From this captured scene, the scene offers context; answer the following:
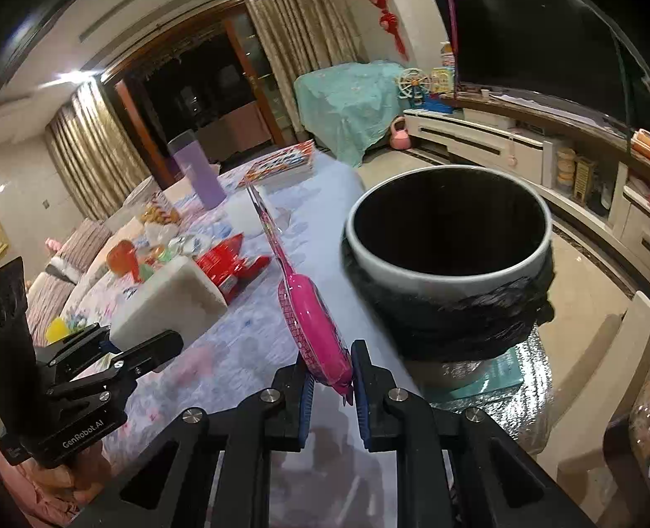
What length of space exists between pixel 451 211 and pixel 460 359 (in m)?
0.203

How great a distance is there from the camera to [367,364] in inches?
3.74

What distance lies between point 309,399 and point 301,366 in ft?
0.046

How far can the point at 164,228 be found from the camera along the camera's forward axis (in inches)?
19.06

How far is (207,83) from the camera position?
2.660m

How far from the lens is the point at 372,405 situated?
0.073 m

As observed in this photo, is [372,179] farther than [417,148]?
No

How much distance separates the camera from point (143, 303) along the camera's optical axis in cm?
12.6

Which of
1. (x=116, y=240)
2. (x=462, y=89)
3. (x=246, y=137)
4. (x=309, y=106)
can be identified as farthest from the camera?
(x=246, y=137)

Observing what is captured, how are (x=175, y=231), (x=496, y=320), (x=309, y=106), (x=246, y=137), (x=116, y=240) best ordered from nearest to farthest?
(x=496, y=320) < (x=175, y=231) < (x=116, y=240) < (x=309, y=106) < (x=246, y=137)

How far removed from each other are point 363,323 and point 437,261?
20.6 cm

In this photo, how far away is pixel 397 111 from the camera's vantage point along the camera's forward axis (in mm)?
1644

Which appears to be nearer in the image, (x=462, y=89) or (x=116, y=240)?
(x=462, y=89)

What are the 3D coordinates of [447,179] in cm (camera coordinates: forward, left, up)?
(28.3, -15.2, 10.8)

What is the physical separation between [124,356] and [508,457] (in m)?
0.179

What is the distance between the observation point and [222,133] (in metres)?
3.302

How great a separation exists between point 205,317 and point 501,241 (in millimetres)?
326

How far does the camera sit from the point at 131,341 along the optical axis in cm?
12.5

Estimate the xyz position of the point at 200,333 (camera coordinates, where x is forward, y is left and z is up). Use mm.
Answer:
(156, 86, -46)

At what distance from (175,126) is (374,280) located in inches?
160.47

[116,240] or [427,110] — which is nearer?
[427,110]

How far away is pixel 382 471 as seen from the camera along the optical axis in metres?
0.109

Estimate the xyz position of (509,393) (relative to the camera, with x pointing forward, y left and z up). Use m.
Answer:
(0.277, -0.280, -0.192)
